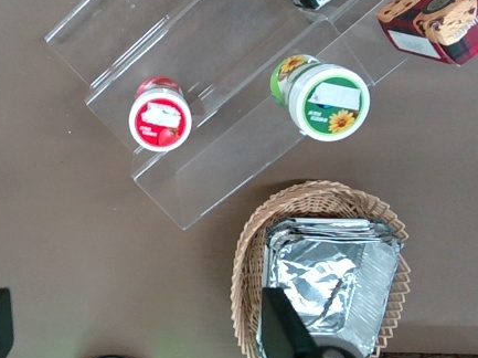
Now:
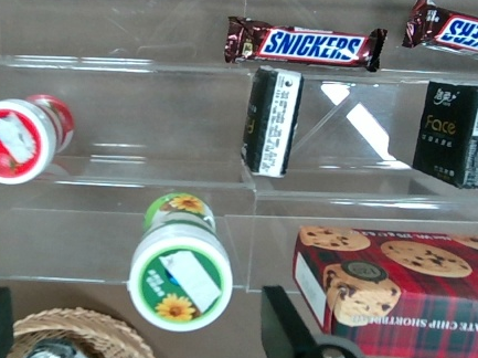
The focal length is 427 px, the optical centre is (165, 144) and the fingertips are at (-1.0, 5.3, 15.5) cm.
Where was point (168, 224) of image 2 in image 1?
[294, 82]
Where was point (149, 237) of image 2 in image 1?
[290, 97]
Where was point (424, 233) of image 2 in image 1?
out of view
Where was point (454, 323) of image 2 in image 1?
out of view
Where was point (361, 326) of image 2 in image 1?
[464, 35]
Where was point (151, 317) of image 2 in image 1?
[331, 137]
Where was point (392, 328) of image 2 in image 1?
out of view
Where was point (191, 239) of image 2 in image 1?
[316, 76]
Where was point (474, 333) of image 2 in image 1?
out of view
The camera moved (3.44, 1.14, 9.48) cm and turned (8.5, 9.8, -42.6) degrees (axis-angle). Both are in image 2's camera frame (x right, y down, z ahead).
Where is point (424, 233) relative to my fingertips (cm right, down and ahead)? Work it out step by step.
Same point in image 1: out of view, so can't triangulate
Depth by eye ≈ 29.4 cm
Right of the camera ≈ 18.1 cm
Down from the camera ≈ 6.2 cm
Offset = (right, down, depth) − fingertips = (18.1, 6.2, 29.4) − (-1.0, 5.3, 15.5) = (19.1, 0.9, 13.9) cm
Is that point where the fingertips would close? no
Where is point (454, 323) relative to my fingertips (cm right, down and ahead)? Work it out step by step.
Same point in image 1: out of view, so can't triangulate
Depth by eye ≈ 21.9 cm
Right of the camera ≈ 15.0 cm
Down from the camera ≈ 9.3 cm
Offset = (right, down, depth) − fingertips = (15.0, 9.3, 21.9) − (-1.0, 5.3, 15.5) = (16.0, 4.0, 6.4) cm
Is that point where the fingertips would close? no
